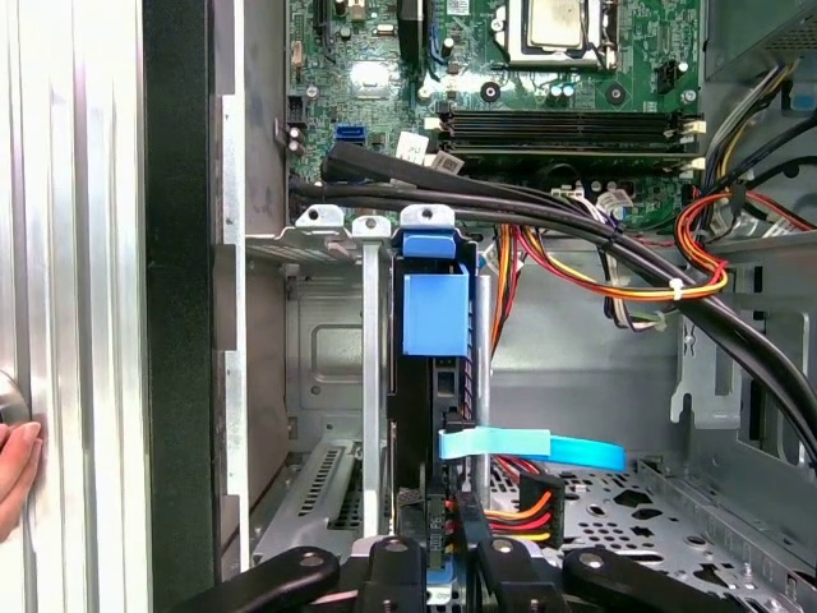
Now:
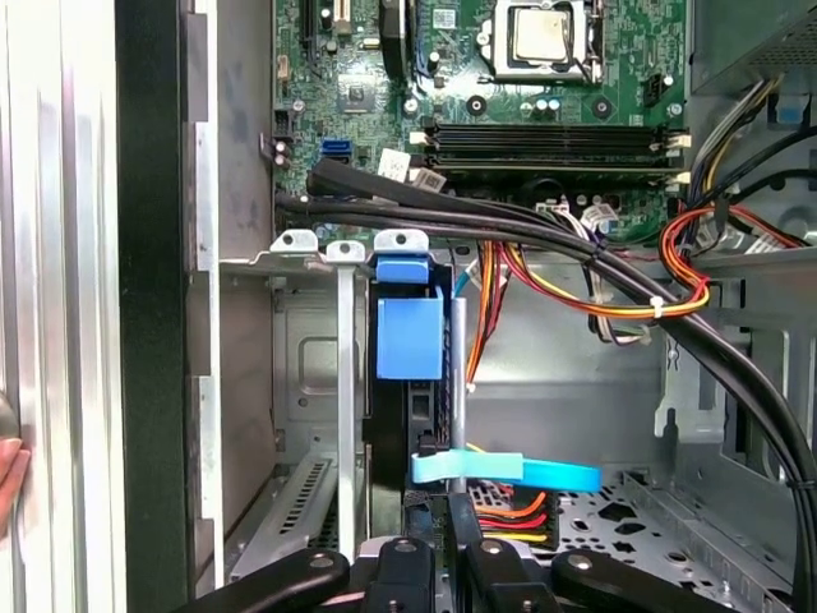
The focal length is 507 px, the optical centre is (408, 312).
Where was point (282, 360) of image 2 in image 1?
[295, 348]
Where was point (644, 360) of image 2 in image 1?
[658, 348]
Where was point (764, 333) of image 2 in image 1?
[779, 319]
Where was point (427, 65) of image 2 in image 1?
[441, 51]
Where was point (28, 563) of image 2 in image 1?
[39, 552]
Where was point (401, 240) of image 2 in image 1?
[427, 215]
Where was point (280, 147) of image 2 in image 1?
[294, 133]
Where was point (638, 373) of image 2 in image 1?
[652, 361]
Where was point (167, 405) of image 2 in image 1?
[194, 379]
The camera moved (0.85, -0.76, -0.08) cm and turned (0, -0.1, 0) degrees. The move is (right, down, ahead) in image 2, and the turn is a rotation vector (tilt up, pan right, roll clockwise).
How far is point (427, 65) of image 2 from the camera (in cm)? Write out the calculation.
Same point in image 1: (441, 51)
Lens distortion: small
Corrected for the turn = (441, 51) rotated by (0, 0.1, 0) degrees = (442, 51)
Disparity in x = 442 − 427 = 15 px
Pixels from centre = 442 − 408 = 34 px
Depth = (focal length × move right − pixels from centre × move ahead) / disparity = (507 × 0.85 − 34 × (-0.08)) / 15 = (430.95 − (-2.72)) / 15 = 433.67 / 15 = 28.9 cm
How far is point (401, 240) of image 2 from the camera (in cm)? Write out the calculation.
Same point in image 1: (427, 215)
Lens distortion: small
Corrected for the turn = (427, 215) rotated by (0, 0.1, 0) degrees = (428, 215)
Disparity in x = 428 − 401 = 27 px
Pixels from centre = 428 − 408 = 20 px
Depth = (focal length × move right − pixels from centre × move ahead) / disparity = (507 × 0.85 − 20 × (-0.08)) / 27 = (430.95 − (-1.6)) / 27 = 432.55 / 27 = 16.0 cm
